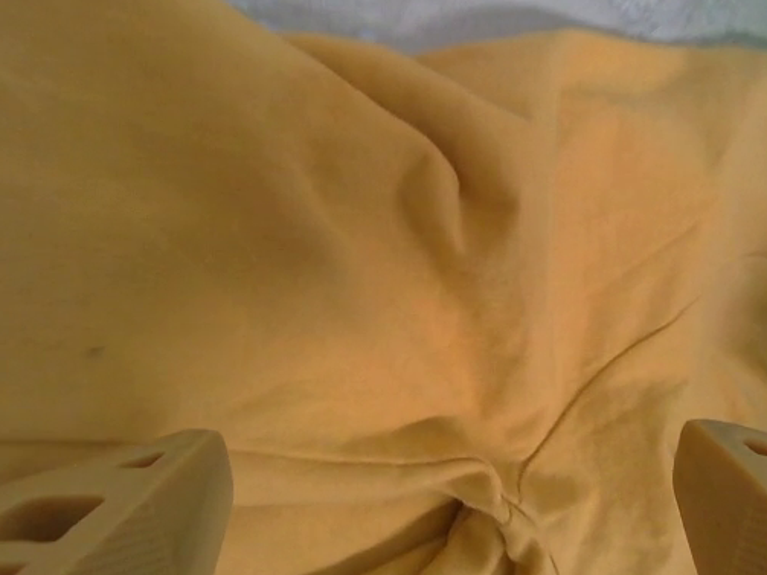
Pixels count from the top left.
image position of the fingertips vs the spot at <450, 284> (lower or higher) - lower
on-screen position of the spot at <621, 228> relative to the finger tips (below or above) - above
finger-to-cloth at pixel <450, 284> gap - 5.4 centimetres
